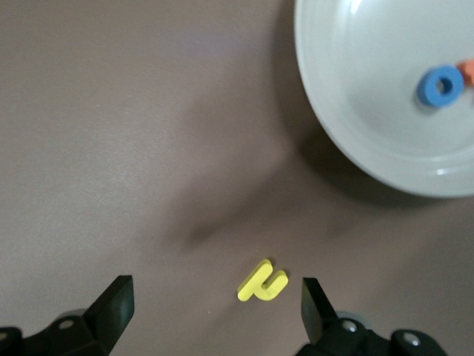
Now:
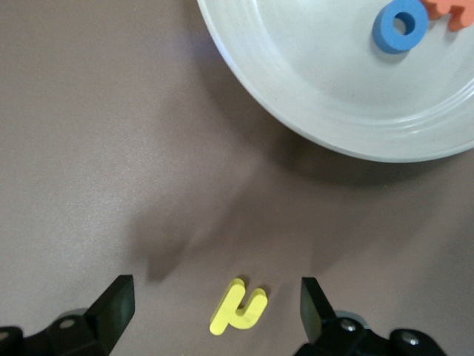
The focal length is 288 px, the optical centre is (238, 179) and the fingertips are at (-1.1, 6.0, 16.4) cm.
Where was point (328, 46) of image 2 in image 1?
[380, 90]
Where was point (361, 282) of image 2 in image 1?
[362, 282]
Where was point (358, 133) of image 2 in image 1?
[389, 164]
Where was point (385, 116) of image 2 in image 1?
[412, 154]
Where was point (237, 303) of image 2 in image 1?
[263, 279]
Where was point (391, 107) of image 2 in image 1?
[418, 148]
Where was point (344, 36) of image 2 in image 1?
[394, 86]
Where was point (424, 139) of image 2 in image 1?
[438, 179]
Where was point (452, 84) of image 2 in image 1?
[470, 140]
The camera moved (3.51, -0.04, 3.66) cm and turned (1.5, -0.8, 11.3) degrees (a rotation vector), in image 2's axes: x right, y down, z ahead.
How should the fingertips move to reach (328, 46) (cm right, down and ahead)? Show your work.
Match in image 1: (380, 90)
Lens distortion: small
With the camera's turn undone = (380, 90) rotated by (-1.5, 0.8, -11.3) degrees = (364, 71)
Parallax in x = 364 − 328 = 36 px
Pixels from centre = 364 − 238 = 126 px
Depth = (focal length × move right − pixels from centre × move ahead) ÷ parallax = (288 × 3.51 − 126 × 3.66) ÷ 36 = (1010.88 − 461.16) ÷ 36 = 549.72 ÷ 36 = 15.3 cm
Right of the camera = (x − centre x) × depth ÷ focal length = (328 − 238) × 15.3 ÷ 288 = 4.8 cm
Down from the camera = (y − centre y) × depth ÷ focal length = (46 − 179) × 15.3 ÷ 288 = -7.1 cm
From the fingertips = (right, down, depth) − fingertips = (4.8, -7.1, 15.3) − (-1.1, 6.0, 16.4) = (5.9, -13.1, -1.1) cm
Between the fingers? no
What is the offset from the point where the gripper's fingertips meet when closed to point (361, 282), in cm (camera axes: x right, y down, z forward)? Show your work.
Match in image 1: (362, 282)
Lens distortion: small
With the camera's turn undone = (362, 282) rotated by (-1.5, 0.8, -11.3) degrees = (387, 264)
Parallax in x = 387 − 361 = 26 px
Pixels from centre = 387 − 238 = 149 px
Depth = (focal length × move right − pixels from centre × move ahead) ÷ parallax = (288 × 3.51 − 149 × 3.66) ÷ 26 = (1010.88 − 545.34) ÷ 26 = 465.54 ÷ 26 = 17.9 cm
Right of the camera = (x − centre x) × depth ÷ focal length = (361 − 238) × 17.9 ÷ 288 = 7.6 cm
Down from the camera = (y − centre y) × depth ÷ focal length = (282 − 179) × 17.9 ÷ 288 = 6.4 cm
From the fingertips = (right, down, depth) − fingertips = (7.6, 6.4, 17.9) − (-1.1, 6.0, 16.4) = (8.7, 0.4, 1.5) cm
Between the fingers? no
